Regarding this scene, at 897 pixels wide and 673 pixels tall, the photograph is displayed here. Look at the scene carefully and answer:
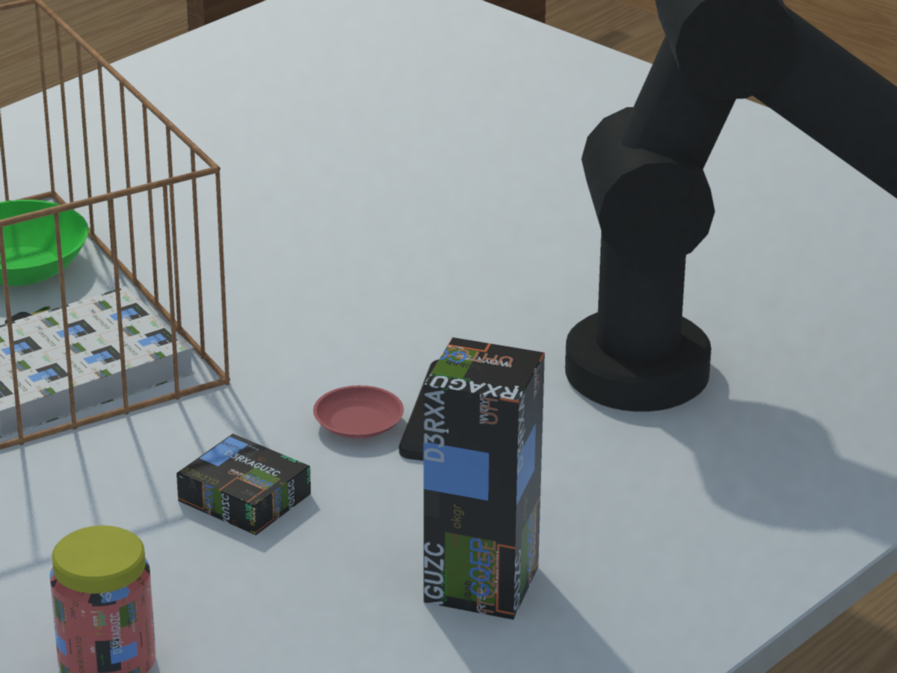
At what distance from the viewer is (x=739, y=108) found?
8.764 feet

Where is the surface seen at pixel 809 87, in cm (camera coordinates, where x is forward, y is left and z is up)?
(202.5, -29.1, 20.1)

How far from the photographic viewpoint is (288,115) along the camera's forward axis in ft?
8.695

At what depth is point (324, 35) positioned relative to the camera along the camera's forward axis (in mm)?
2823

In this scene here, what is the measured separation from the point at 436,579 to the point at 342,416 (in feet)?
0.895

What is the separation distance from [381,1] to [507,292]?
0.679 metres

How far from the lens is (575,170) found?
8.358 ft

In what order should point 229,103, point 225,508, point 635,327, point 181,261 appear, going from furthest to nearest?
point 229,103, point 181,261, point 635,327, point 225,508

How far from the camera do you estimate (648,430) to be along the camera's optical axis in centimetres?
213.9

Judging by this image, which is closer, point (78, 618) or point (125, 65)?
point (78, 618)

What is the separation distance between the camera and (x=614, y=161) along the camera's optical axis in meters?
2.074

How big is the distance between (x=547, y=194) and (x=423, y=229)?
0.144 metres

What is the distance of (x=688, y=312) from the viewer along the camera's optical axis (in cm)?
230.8

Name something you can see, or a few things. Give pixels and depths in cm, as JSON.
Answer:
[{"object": "box", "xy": [244, 484], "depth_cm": 201.5}]

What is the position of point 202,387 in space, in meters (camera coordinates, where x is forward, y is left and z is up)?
(2.183, 0.214, -0.044)

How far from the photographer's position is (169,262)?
2105 millimetres

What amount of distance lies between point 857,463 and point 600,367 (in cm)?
23.4
